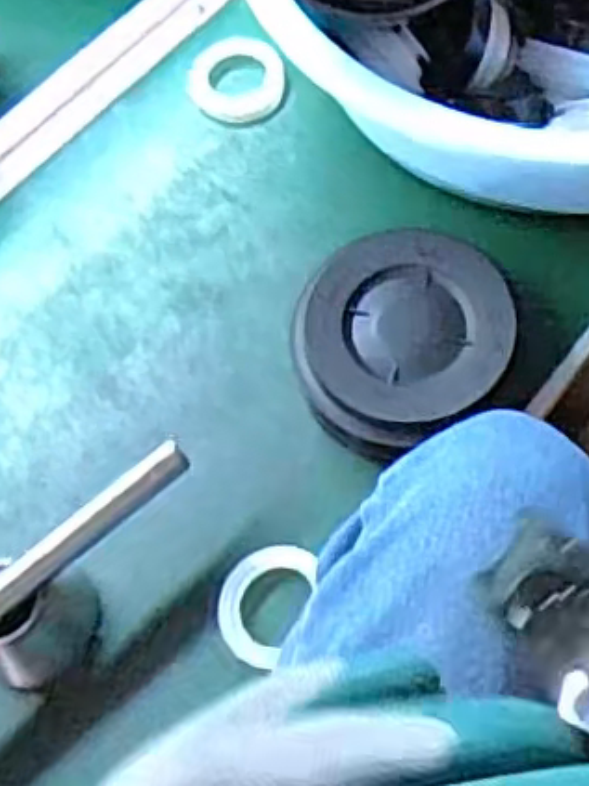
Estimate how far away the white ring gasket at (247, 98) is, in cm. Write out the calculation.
Edges: (187, 81), (287, 81)
Physical span ≈ 6.3 cm
Span in the image = 287 - 187 = 100 px
Focal length ≈ 1040 px
Distance = focal length × physical span / span in the image = 1040 × 6.3 / 100 = 65.5 cm
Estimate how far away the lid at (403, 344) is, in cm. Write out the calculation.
Edges: (391, 229), (391, 459)
Physical span ≈ 12.3 cm
Span in the image = 459 - 229 = 230 px
Distance = focal length × physical span / span in the image = 1040 × 12.3 / 230 = 55.6 cm
